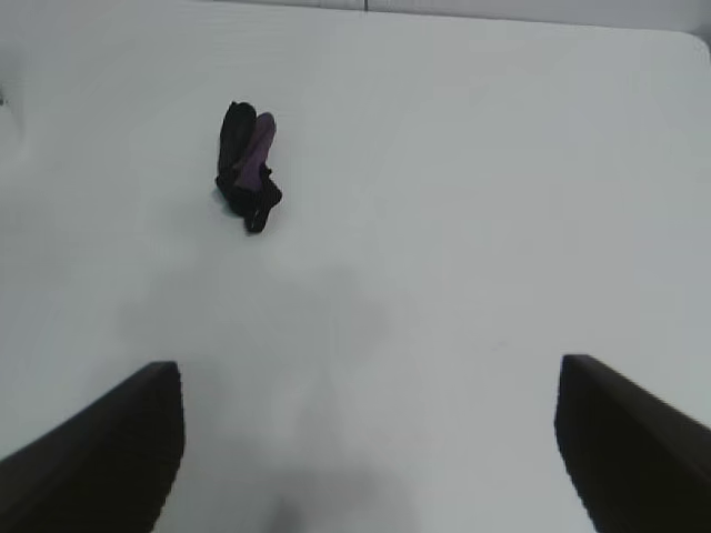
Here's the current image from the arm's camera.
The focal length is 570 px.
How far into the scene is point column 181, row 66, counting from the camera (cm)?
About 60.8cm.

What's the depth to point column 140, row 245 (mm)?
Roughly 456mm from the viewpoint.

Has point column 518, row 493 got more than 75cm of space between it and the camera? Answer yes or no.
no

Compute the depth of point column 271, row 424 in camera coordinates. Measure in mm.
Approximately 364mm.

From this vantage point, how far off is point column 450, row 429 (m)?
Roughly 0.361m.

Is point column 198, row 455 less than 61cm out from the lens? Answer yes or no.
yes

